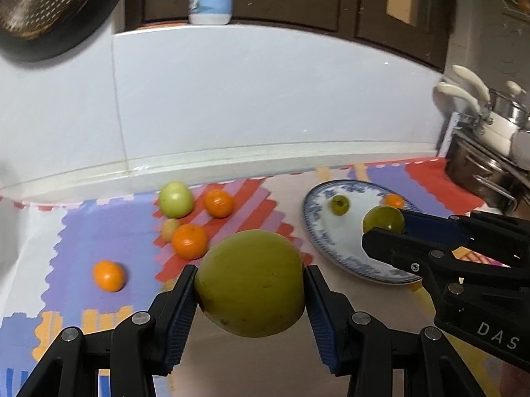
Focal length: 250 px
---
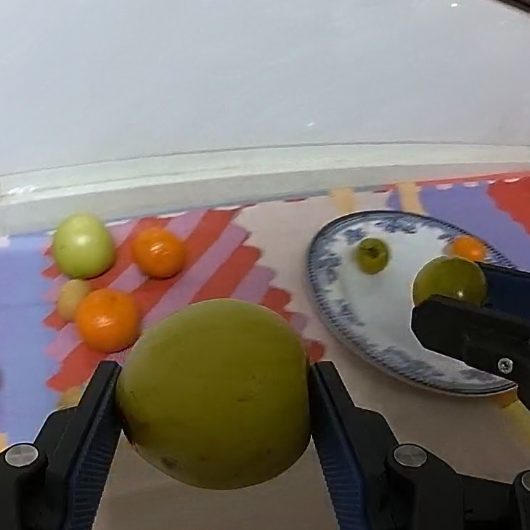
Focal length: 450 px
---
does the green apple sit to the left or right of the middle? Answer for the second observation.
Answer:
left
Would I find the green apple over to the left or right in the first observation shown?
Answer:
left
